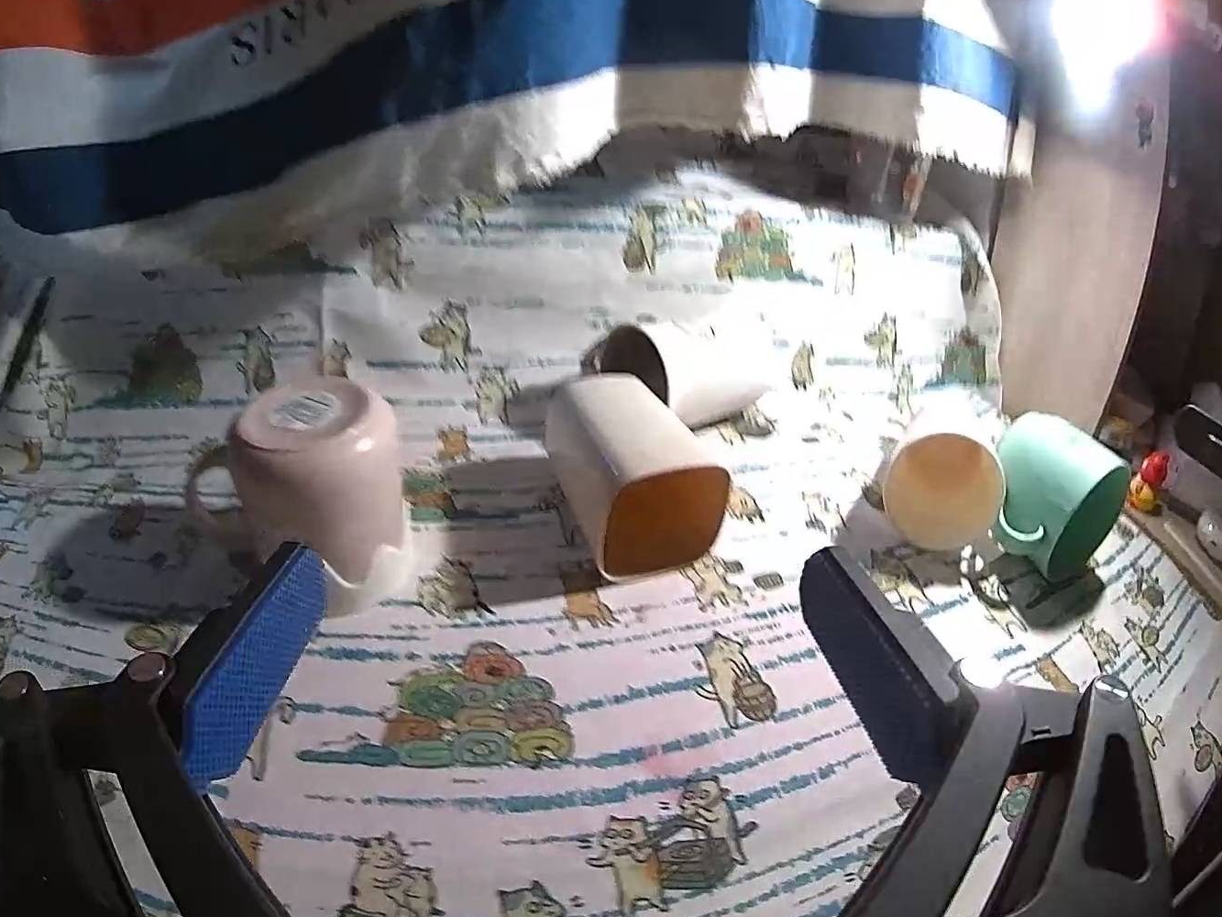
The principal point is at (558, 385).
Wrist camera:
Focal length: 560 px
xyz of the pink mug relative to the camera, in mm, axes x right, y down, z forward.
(-99, 29, 208)
